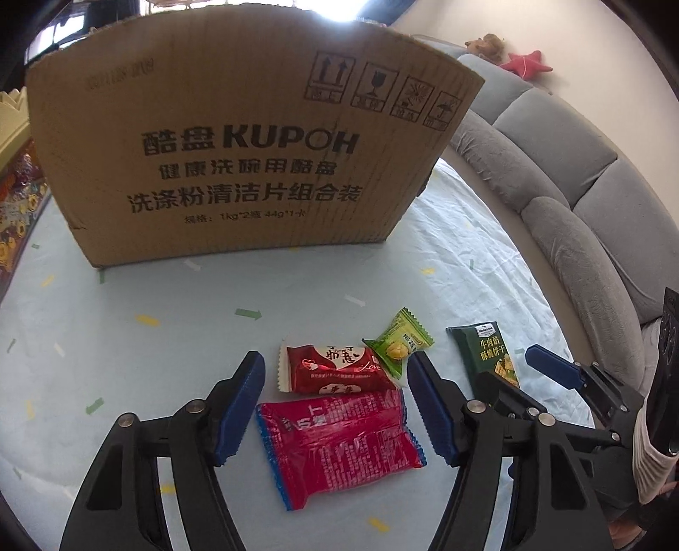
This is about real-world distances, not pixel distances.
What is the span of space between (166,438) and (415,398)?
0.324 feet

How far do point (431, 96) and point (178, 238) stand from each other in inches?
6.29

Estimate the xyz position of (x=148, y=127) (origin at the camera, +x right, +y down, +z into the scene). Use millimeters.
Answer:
(-78, -67, 72)

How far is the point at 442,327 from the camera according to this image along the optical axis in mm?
179

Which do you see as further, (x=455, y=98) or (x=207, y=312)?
(x=207, y=312)

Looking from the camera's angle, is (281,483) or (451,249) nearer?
(281,483)

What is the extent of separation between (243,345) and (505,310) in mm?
225

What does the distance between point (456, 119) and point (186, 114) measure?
0.134 metres

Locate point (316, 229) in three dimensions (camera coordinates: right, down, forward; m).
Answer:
(-0.013, -0.039, 0.170)

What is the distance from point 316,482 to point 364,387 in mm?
53

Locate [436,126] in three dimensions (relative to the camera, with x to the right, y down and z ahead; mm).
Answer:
(54, -88, 114)

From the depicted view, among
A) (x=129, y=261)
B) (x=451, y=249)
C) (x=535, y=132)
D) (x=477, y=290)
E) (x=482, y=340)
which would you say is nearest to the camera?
(x=129, y=261)

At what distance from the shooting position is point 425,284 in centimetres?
19.8

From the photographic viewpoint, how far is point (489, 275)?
0.755 feet

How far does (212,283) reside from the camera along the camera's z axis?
0.489 ft

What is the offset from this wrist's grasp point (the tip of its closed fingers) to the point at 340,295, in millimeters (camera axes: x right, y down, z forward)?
(3, -30, 40)

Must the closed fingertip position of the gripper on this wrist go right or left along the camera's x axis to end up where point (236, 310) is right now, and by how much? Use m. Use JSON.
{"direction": "left", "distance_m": 0.058}

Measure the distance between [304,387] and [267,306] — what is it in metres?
0.057

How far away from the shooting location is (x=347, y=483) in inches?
3.74

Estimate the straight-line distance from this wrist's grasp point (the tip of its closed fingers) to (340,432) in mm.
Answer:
39

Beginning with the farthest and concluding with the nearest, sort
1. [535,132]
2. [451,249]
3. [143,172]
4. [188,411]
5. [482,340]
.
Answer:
[535,132]
[451,249]
[482,340]
[143,172]
[188,411]

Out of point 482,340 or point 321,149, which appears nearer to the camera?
point 321,149

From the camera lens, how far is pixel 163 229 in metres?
0.123

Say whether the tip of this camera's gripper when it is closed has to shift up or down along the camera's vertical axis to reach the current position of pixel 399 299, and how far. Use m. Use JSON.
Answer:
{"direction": "up", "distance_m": 0.027}

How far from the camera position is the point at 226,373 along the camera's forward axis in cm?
12.4

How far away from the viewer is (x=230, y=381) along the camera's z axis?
0.294 ft

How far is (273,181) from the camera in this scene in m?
0.124
